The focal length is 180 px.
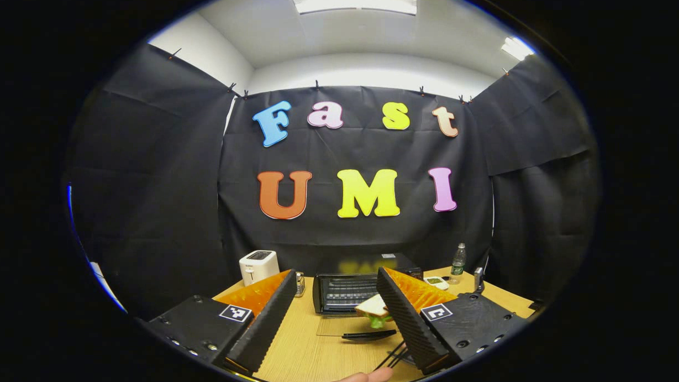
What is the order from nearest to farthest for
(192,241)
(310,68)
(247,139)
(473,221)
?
1. (192,241)
2. (473,221)
3. (247,139)
4. (310,68)

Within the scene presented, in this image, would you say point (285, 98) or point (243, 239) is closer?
point (243, 239)

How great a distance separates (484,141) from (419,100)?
1.837 ft

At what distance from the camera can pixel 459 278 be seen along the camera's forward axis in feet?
1.699

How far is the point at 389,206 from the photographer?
92.8 centimetres

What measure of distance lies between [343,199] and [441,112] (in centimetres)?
94.6

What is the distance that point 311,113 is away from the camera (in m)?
1.034

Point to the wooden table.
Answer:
[308,357]

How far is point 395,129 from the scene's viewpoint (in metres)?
1.022

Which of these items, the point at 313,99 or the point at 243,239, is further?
the point at 313,99

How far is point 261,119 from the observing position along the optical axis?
1.003m

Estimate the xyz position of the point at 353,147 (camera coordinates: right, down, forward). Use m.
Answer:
(0.084, -0.290, 1.004)

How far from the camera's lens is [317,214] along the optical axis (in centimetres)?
91.3

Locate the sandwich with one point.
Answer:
(374, 310)

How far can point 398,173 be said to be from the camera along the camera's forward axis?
978 millimetres

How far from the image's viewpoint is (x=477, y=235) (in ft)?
2.574

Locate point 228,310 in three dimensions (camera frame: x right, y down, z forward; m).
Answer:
(-0.057, 0.069, 0.057)

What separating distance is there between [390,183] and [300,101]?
85.2 cm

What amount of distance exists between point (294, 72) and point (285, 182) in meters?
1.146
